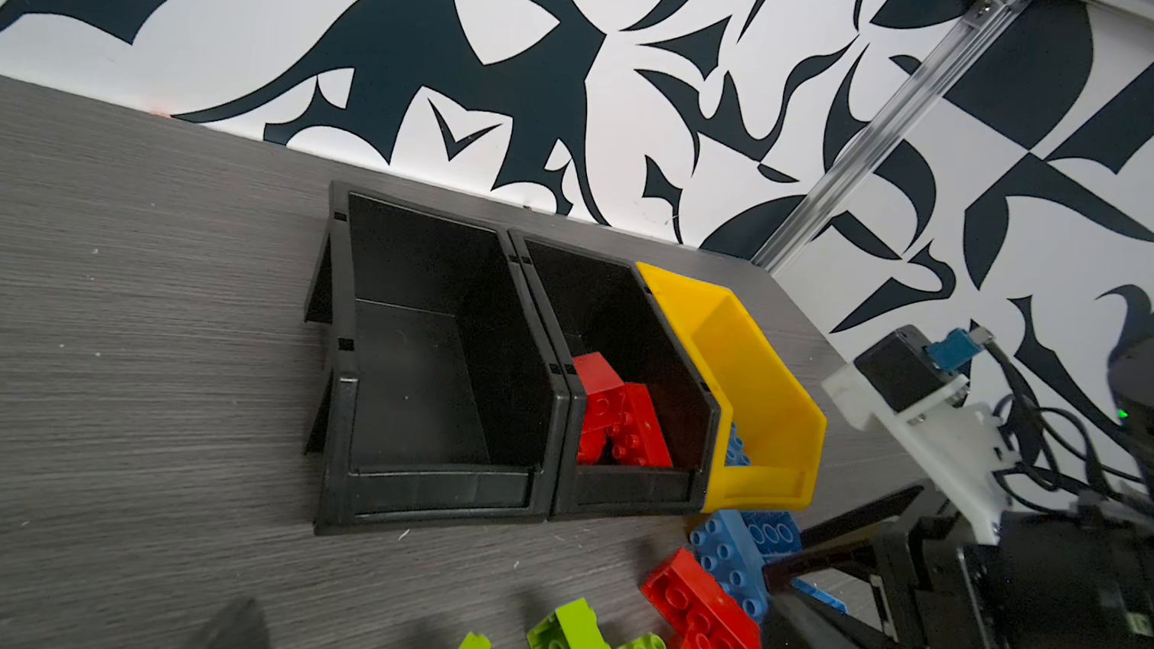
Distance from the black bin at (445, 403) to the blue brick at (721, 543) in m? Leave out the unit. 0.198
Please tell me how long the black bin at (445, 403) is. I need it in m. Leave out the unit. 0.190
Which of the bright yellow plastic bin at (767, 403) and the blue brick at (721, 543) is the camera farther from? bright yellow plastic bin
